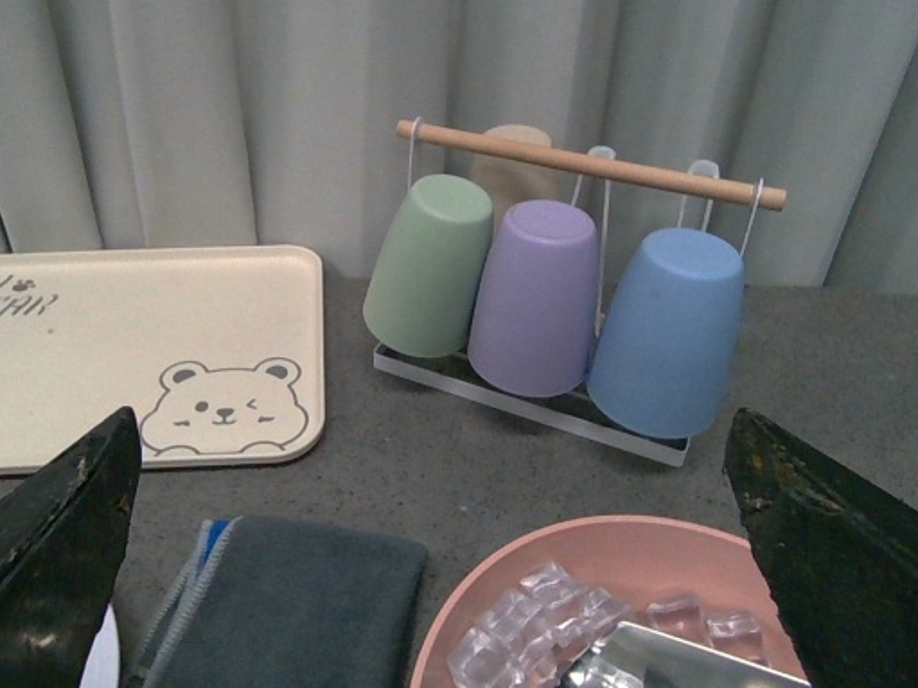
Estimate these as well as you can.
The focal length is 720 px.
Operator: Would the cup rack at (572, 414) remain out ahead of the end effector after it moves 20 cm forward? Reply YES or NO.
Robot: YES.
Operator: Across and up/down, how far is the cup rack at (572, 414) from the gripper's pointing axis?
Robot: Right 13.4 cm, then down 25.9 cm.
